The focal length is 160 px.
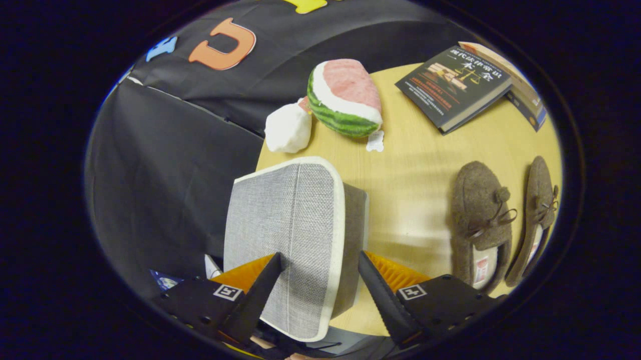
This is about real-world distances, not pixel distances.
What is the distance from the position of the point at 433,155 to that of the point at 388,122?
0.137 meters

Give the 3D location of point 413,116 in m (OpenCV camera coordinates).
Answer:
(0.190, -0.167, 0.281)

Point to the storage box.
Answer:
(290, 235)

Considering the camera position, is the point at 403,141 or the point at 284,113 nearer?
the point at 403,141

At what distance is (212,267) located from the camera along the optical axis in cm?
70.6

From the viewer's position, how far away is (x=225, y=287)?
62 mm

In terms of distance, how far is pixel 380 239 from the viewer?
246mm

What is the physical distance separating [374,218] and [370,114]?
0.682 ft

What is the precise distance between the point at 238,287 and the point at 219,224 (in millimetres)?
1046

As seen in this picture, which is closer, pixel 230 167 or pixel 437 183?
pixel 437 183

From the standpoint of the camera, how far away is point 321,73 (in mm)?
284

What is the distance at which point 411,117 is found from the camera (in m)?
0.283

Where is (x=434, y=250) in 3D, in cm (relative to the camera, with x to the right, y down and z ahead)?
(16.7, 11.7, 18.4)

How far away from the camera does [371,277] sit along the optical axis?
0.104 meters

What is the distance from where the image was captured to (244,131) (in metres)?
0.890

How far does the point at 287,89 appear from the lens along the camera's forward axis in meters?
0.595

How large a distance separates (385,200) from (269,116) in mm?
393

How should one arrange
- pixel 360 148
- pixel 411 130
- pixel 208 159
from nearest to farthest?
pixel 411 130 < pixel 360 148 < pixel 208 159
